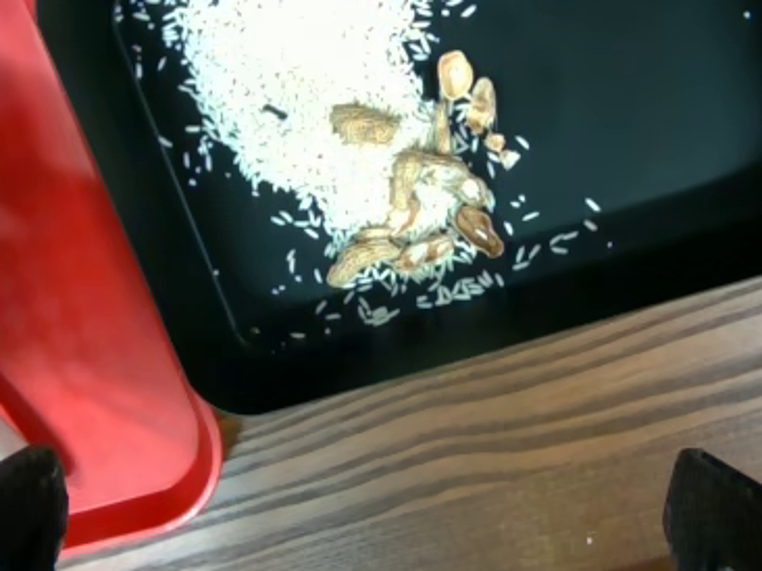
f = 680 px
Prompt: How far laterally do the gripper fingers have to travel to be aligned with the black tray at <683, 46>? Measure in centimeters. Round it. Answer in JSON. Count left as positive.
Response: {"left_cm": -12}

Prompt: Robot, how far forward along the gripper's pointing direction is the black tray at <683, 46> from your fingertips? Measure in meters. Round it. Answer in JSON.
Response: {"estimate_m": 0.19}

